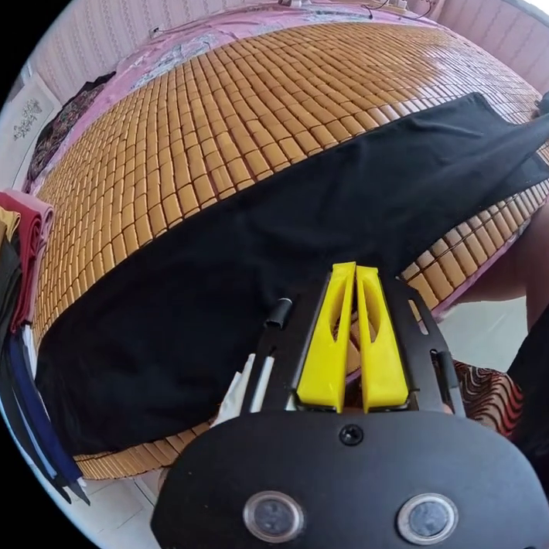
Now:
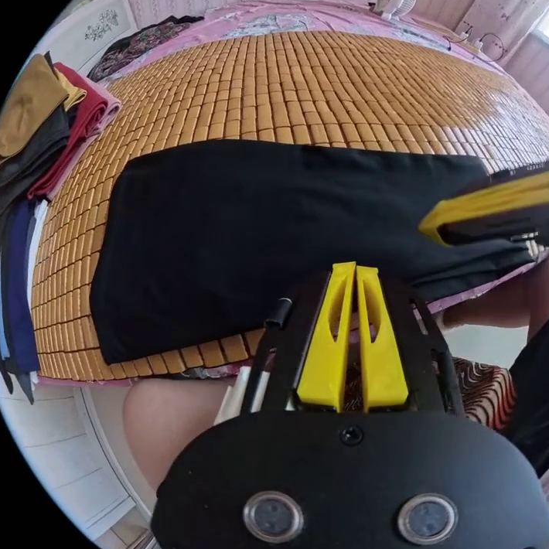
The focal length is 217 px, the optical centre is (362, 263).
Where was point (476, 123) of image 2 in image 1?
[412, 91]
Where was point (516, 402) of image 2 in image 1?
[522, 406]
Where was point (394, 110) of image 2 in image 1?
[307, 111]
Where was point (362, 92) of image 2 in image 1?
[268, 102]
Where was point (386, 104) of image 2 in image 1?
[297, 106]
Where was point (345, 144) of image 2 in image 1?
[251, 180]
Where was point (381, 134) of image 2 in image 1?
[292, 148]
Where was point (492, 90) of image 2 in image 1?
[426, 46]
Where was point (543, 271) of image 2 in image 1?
[530, 242]
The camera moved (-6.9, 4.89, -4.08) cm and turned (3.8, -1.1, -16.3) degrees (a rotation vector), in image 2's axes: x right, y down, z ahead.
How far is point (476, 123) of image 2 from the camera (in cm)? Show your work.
Same point in image 1: (412, 91)
Lens distortion: too large to triangulate
Depth ≈ 38.0 cm
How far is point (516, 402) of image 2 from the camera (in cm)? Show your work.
Same point in image 1: (522, 406)
Lens distortion: too large to triangulate
Depth ≈ 22.2 cm
